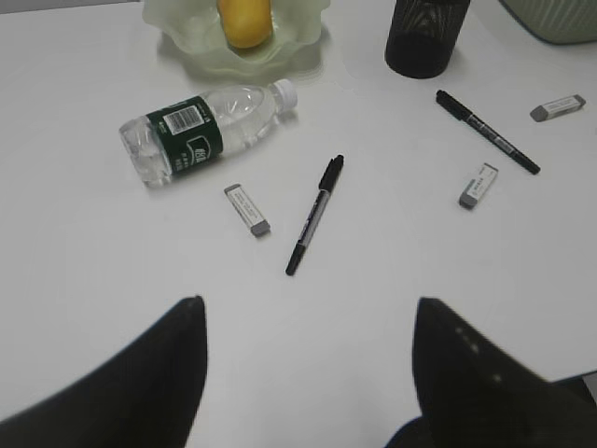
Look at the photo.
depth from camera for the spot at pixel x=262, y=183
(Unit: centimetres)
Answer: 44.5 cm or so.
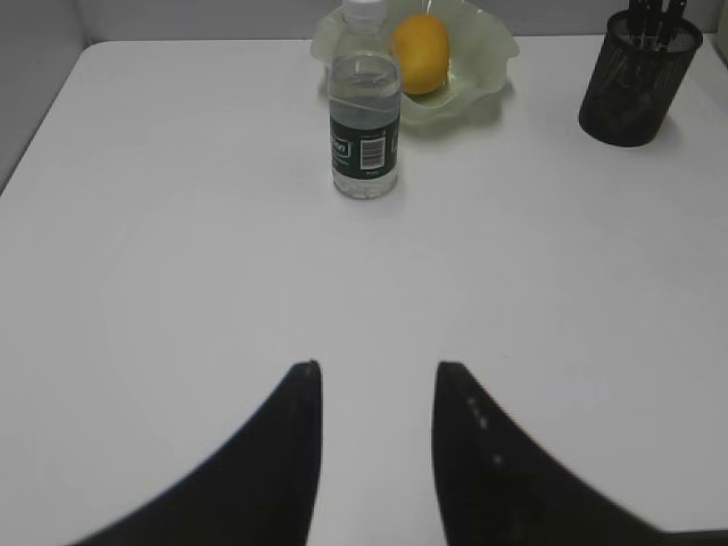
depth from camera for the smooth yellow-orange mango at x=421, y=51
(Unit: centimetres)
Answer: 57.3 cm or so.
